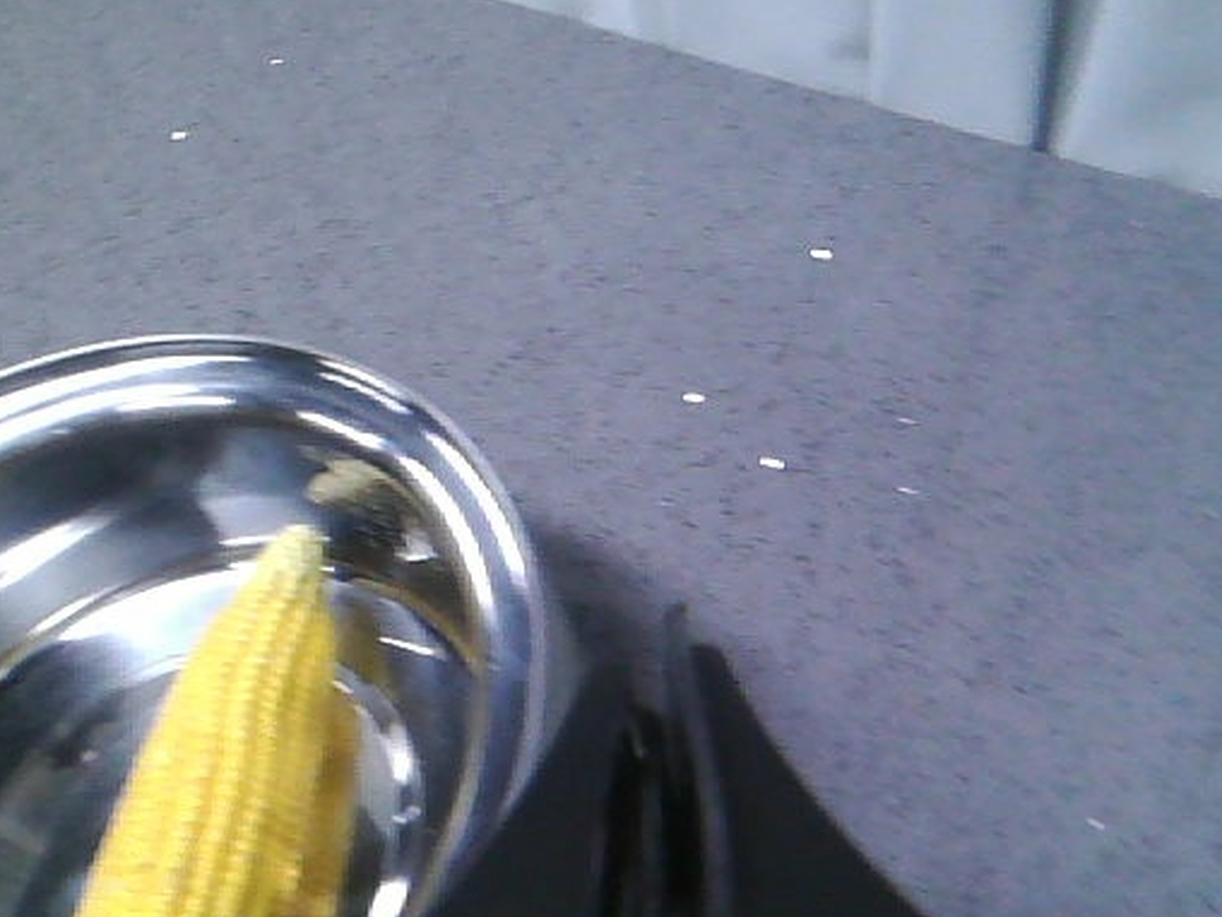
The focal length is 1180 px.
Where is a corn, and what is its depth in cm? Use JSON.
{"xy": [205, 913], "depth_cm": 27.8}
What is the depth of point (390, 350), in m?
0.519
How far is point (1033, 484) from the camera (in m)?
0.443
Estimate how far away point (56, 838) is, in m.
0.349
